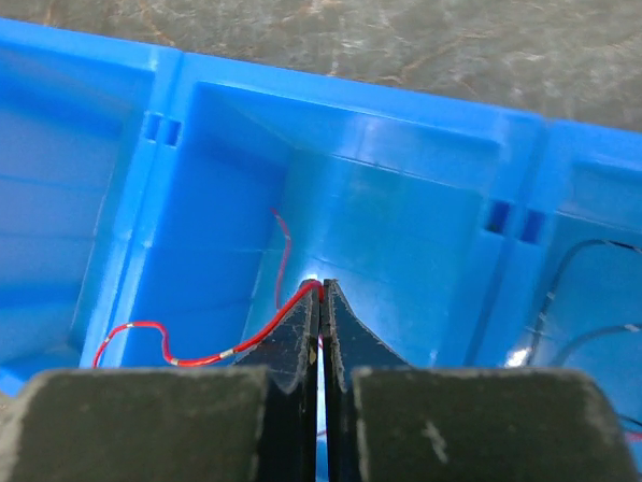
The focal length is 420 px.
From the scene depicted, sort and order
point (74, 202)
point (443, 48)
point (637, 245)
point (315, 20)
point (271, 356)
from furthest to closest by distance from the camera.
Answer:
point (74, 202) → point (315, 20) → point (443, 48) → point (637, 245) → point (271, 356)

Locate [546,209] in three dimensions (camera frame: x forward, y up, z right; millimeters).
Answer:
(136, 10, 74)

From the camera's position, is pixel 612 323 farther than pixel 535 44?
No

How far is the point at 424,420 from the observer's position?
32mm

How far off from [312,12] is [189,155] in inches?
6.35

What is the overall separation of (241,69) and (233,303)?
0.490ft

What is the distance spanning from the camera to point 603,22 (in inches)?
9.03

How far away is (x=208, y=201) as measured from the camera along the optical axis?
216mm

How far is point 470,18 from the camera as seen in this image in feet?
0.83

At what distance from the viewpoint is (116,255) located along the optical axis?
0.19 meters

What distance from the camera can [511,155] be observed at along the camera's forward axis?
14.0 centimetres

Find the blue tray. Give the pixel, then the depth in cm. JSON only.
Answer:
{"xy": [114, 175], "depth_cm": 33.2}

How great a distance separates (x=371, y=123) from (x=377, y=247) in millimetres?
110

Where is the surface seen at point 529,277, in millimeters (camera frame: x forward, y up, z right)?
(136, -12, 68)

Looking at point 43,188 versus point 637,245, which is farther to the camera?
point 43,188

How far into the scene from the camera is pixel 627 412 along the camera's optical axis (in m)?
0.22

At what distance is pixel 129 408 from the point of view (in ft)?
0.11

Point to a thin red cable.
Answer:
(237,349)

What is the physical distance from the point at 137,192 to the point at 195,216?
3.0cm
